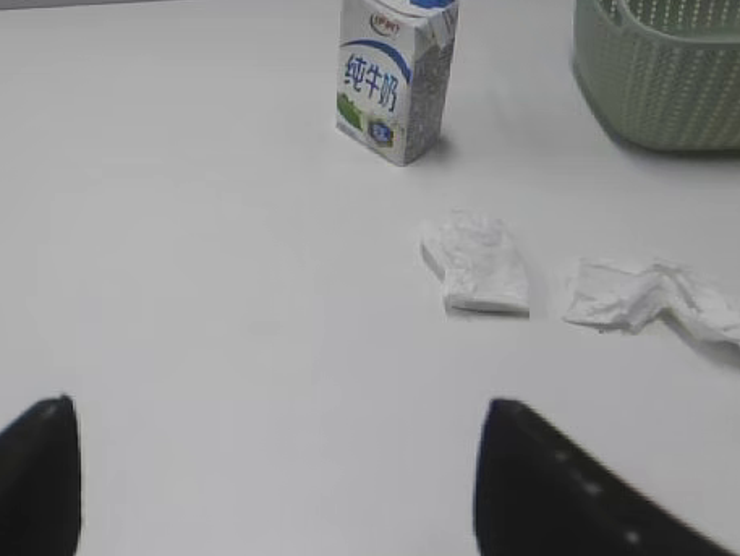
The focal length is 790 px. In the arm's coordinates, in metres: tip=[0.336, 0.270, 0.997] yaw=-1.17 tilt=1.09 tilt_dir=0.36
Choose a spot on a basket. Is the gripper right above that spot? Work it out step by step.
Basket: at (680, 46)
Spot straight below the gripper: below the image
Offset right in the image ≈ 0.248 m
Offset up in the image ≈ 0.345 m
Image right, in the arm's axes = (cos(yaw), sin(yaw)) = (cos(-1.17), sin(-1.17)) = (0.390, -0.921)
Image up, in the arm's axes = (-sin(yaw), cos(yaw)) = (0.921, 0.390)
Move = offset right × image right + offset up × image up = 0.248 × (0.390, -0.921) + 0.345 × (0.921, 0.390) = (0.414, -0.094) m
New position = tip + move = (0.336, 0.270) + (0.414, -0.094) = (0.750, 0.176) m
Length of the move = √(0.414² + (-0.094)²) = 0.425 m
Lined up (within 0.02 m)? 0.425 ≥ 0.02, so no
